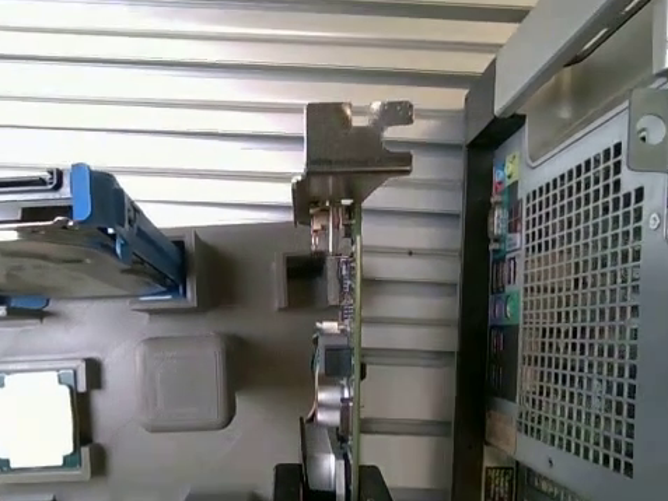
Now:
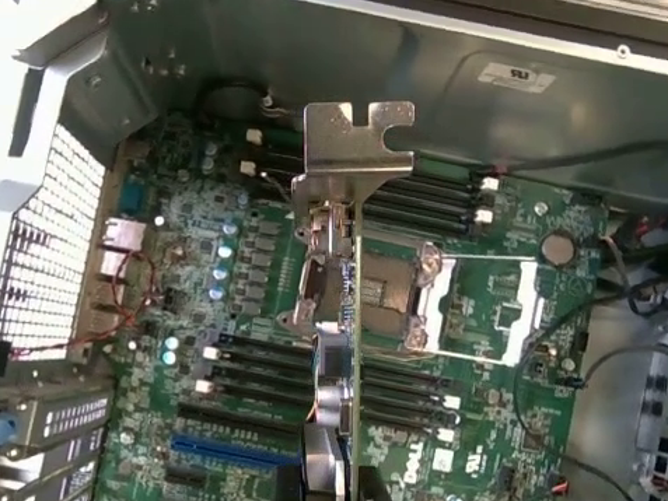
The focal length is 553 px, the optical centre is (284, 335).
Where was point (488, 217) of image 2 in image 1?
out of view
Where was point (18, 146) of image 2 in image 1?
out of view
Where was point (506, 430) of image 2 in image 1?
out of view
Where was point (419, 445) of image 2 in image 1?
out of view
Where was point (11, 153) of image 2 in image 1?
out of view
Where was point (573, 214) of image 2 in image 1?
out of view
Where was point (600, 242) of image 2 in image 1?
out of view
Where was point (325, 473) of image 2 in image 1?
moved
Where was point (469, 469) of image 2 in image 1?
out of view
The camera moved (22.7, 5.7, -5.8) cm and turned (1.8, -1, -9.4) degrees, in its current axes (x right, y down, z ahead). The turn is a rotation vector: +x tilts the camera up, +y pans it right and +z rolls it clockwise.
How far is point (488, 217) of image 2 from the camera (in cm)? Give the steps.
Same point in image 1: out of view, so can't triangulate
Depth by eye: about 32.7 cm
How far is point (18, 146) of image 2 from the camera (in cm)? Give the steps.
Same point in image 1: out of view, so can't triangulate
Depth by eye: about 21.5 cm
